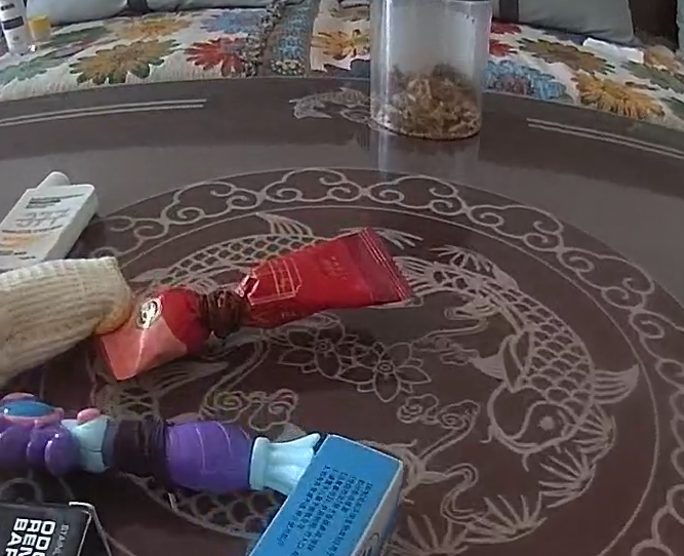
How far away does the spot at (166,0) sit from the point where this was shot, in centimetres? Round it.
111 cm.
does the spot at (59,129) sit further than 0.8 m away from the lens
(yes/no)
No.
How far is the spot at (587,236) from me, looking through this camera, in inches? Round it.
13 in.
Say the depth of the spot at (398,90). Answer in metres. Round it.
0.43 m.
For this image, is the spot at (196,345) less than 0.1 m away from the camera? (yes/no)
No.
